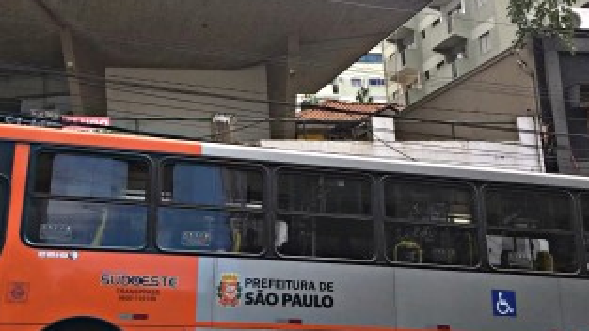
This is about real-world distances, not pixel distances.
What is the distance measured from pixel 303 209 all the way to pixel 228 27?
46.1 feet

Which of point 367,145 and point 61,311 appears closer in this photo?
point 61,311

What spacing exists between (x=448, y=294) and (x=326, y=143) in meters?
11.8

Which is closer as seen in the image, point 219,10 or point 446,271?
point 446,271

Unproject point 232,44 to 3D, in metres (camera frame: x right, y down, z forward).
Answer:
(-1.74, -3.38, 24.65)

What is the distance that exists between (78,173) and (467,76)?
19.1 m

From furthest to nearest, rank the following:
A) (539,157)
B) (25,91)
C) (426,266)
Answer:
1. (25,91)
2. (539,157)
3. (426,266)

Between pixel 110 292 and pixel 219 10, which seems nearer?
pixel 110 292

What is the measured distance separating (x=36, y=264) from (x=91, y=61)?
16.7m

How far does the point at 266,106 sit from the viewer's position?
26614 mm

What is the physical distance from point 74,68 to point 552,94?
12.4 meters

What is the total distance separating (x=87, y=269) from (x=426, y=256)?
4.07 m

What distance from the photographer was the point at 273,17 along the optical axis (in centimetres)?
2327

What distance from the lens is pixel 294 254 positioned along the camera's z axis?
1009 centimetres

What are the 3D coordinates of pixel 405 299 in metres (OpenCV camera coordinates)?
(1.30, 1.58, 10.52)

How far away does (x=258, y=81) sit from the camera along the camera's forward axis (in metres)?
26.6

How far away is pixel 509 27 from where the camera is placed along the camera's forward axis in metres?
45.1

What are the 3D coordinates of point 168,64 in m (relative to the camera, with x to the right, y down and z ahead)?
(-3.66, -2.92, 25.59)

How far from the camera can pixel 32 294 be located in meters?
8.92

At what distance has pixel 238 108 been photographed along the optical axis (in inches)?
1032

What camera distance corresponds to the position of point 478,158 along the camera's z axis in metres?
22.4

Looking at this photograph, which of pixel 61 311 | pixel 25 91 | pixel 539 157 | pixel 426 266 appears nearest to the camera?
pixel 61 311

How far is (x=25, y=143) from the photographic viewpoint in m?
9.32
